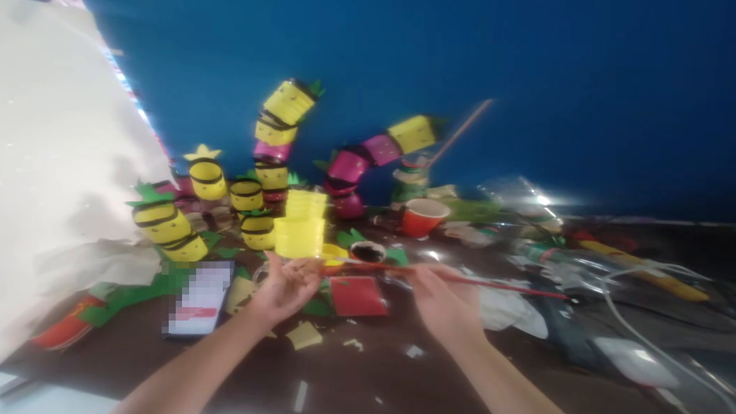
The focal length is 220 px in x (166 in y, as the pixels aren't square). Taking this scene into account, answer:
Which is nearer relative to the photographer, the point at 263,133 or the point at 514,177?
the point at 263,133

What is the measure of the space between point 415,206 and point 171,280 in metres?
0.486

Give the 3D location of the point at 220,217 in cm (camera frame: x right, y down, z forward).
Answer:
(-32.3, 3.0, 43.3)

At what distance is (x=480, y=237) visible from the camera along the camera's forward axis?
52.6 centimetres

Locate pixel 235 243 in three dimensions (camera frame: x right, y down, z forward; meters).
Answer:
(-0.271, 0.105, 0.416)

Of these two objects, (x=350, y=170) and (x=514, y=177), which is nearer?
(x=350, y=170)

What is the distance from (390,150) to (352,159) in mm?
64

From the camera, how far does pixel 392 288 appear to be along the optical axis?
1.301ft

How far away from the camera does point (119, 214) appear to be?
30.4 centimetres

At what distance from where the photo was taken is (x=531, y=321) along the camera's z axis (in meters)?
0.392

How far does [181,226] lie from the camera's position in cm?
28.0

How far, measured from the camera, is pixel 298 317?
31.9cm

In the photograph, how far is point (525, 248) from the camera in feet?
1.678

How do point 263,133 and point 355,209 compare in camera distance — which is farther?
point 355,209

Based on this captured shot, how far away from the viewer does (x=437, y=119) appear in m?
0.466

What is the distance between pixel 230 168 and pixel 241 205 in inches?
3.98

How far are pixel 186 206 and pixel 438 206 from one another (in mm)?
522

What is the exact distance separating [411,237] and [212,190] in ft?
1.387

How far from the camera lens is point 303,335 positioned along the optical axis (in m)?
0.300

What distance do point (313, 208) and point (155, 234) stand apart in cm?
25.4

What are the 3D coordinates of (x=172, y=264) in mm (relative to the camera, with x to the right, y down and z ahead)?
(-324, 133, 303)
